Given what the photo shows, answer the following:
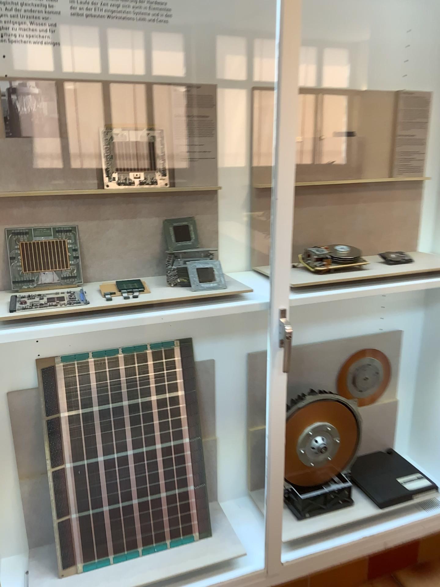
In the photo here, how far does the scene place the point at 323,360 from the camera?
1979 millimetres

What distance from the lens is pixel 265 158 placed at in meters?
1.66

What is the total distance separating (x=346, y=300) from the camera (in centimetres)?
196

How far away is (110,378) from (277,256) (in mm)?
710

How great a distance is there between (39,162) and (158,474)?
3.60ft

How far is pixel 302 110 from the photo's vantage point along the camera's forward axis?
168 centimetres

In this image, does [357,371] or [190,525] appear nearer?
[190,525]

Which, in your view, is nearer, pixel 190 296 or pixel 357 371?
pixel 190 296

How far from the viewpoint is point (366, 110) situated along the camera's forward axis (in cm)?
175

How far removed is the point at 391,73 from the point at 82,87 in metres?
1.08

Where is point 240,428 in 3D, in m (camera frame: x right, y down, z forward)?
(0.08, 0.56, 1.93)

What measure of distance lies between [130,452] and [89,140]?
1027 millimetres

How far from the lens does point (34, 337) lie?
1303 mm

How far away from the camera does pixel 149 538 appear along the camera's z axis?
169 centimetres

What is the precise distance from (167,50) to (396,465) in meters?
1.83

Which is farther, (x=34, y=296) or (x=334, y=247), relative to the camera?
(x=334, y=247)

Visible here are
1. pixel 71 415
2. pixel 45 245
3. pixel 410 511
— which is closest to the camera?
pixel 45 245

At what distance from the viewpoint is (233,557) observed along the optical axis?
170 centimetres

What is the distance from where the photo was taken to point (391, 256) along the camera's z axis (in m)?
1.80

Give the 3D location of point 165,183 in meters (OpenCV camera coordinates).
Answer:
(-0.16, -0.30, 1.44)

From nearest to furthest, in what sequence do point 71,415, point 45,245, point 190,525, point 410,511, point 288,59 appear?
1. point 288,59
2. point 45,245
3. point 71,415
4. point 190,525
5. point 410,511

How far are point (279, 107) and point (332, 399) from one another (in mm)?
1101

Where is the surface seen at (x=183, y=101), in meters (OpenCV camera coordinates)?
(-0.11, -0.58, 1.52)
